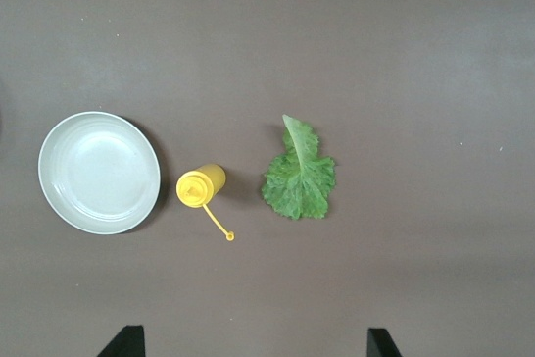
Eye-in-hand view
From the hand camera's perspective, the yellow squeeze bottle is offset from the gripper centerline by 3.8 cm up.
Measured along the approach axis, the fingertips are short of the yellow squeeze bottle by 32.2 cm.
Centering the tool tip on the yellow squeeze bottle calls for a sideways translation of 9.5 cm left.
